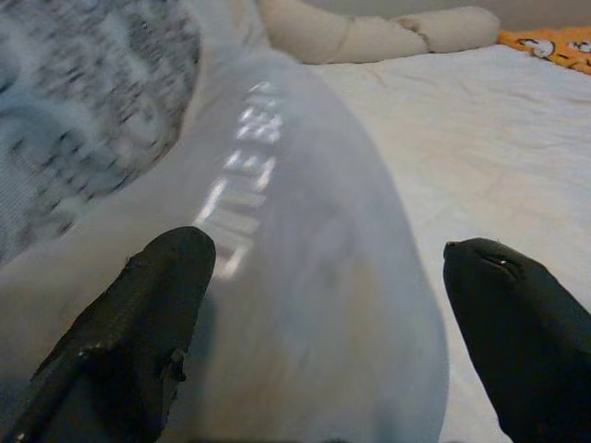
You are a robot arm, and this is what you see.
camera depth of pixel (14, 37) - 167 millimeters
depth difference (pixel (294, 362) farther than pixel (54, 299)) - 27 millimeters
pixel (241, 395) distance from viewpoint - 124 millimeters
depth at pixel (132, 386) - 62 millimeters
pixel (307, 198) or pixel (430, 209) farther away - pixel (430, 209)
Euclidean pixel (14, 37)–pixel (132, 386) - 183 millimeters
